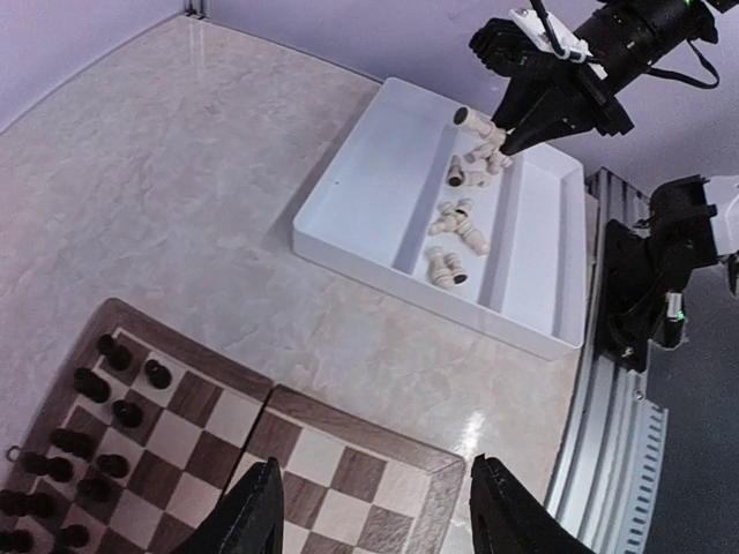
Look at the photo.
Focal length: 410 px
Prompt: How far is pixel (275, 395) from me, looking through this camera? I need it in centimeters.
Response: 25.7 cm or so.

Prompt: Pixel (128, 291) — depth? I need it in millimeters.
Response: About 293 mm from the camera.

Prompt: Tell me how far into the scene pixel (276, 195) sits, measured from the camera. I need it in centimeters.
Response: Estimated at 37.1 cm.

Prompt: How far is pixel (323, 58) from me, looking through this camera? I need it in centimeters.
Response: The depth is 58.9 cm.

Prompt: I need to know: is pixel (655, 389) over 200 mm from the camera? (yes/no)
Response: Yes.

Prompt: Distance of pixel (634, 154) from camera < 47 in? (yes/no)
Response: Yes.

